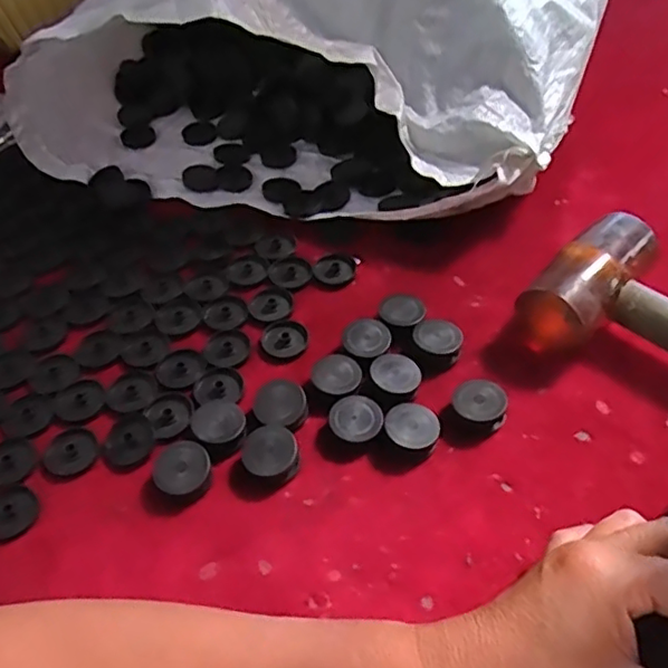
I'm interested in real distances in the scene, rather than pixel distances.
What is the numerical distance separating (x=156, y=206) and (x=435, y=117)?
244 millimetres

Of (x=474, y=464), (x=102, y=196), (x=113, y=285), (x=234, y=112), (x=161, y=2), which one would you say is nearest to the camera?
(x=474, y=464)

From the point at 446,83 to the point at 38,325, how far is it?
1.203 feet

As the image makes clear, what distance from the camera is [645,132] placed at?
571 millimetres

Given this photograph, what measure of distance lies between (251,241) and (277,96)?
0.176 m

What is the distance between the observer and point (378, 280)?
0.480 meters

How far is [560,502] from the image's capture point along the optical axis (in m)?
0.361

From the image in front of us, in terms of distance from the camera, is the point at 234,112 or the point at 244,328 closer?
the point at 244,328

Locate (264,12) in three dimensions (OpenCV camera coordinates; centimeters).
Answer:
(-5.2, -23.7, 46.3)

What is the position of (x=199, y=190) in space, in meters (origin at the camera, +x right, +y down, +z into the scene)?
(-0.118, -0.126, 0.551)

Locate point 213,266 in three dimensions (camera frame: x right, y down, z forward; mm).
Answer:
(-94, -53, 490)

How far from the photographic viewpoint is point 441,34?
19.29 inches

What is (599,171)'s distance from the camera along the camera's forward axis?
1.777ft

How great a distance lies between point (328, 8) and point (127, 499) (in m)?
0.381

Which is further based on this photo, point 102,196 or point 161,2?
point 102,196

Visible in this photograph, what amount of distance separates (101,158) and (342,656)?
0.502 m

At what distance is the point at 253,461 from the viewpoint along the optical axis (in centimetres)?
37.0

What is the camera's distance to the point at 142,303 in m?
0.468

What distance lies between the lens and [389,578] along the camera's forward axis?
338 millimetres

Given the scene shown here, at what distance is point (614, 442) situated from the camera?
383 millimetres

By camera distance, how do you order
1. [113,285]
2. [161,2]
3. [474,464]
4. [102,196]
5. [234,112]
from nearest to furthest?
[474,464] < [161,2] < [113,285] < [102,196] < [234,112]

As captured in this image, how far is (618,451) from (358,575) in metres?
0.174

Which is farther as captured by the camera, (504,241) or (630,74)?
(630,74)
